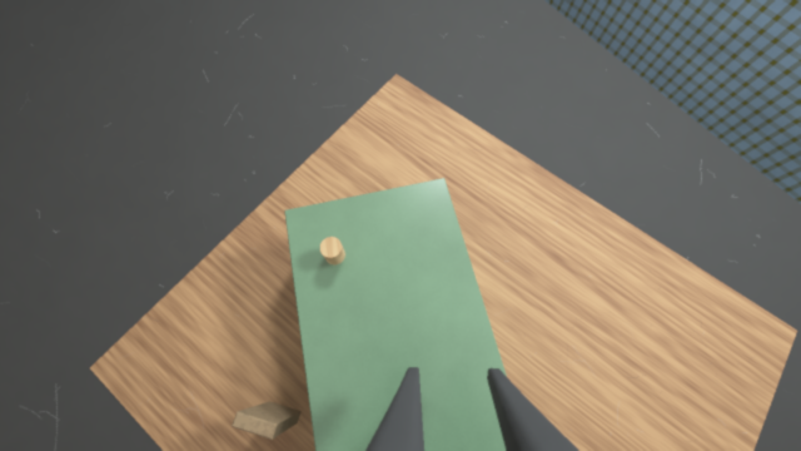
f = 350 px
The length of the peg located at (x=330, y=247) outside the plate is 1.5 cm.
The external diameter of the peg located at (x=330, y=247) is 1.1 cm.
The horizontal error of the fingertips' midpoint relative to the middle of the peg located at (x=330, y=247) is 8.5 cm.
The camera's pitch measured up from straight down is 21°.
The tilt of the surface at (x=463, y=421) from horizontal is 0°.
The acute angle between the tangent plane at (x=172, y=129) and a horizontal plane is 0°.
